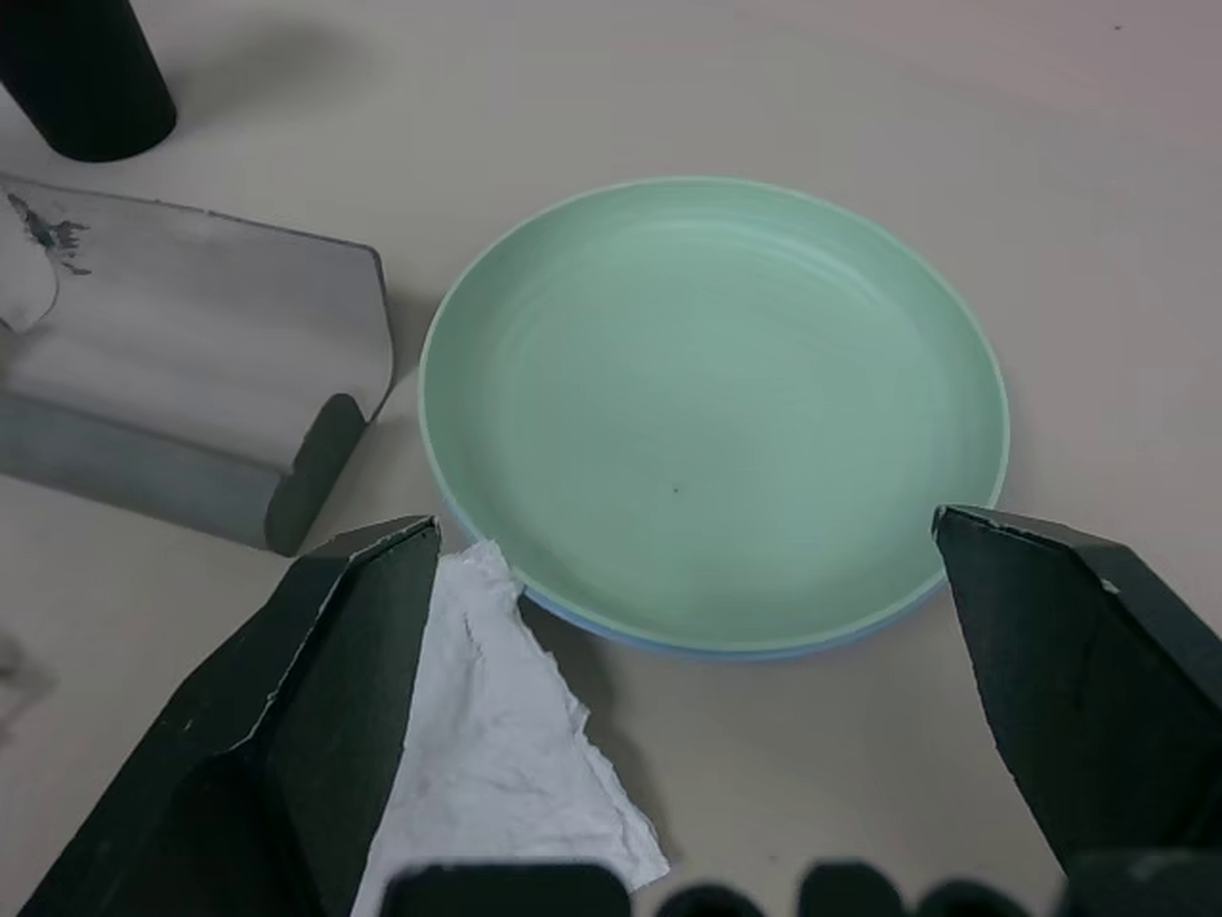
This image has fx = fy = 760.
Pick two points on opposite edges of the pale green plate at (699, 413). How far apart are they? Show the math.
True span ≈ 18.2 cm
Edges: (420, 387), (1007, 443)
Span in pixels = √((1007 − 420)² + (443 − 387)²) = 590 px
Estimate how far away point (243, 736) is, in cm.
5.8
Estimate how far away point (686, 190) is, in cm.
29.5
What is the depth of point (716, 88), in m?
0.38
